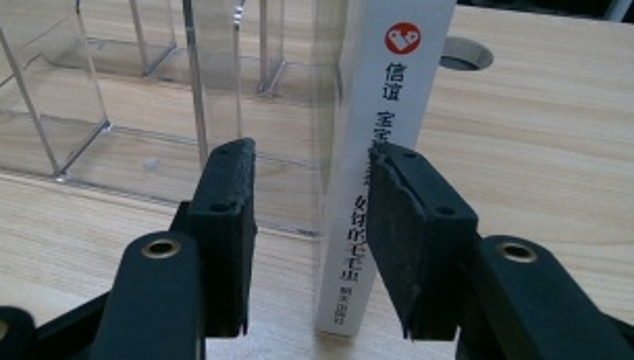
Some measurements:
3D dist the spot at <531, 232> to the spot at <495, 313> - 0.168 m
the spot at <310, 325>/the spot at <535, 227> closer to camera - The spot at <310, 325>
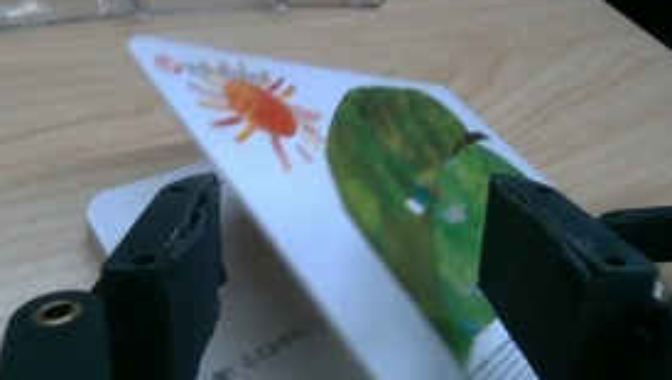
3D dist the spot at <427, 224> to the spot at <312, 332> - 0.048 m
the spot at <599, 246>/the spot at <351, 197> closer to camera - The spot at <599, 246>
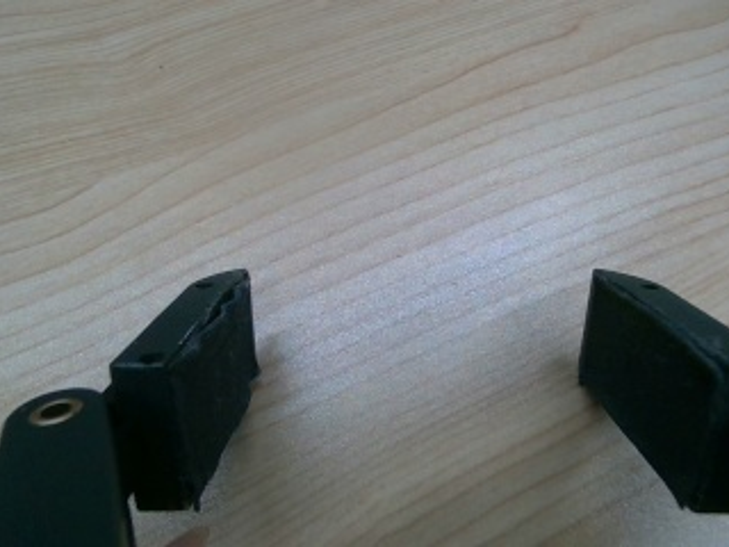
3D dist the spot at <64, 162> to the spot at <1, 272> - 0.035 m
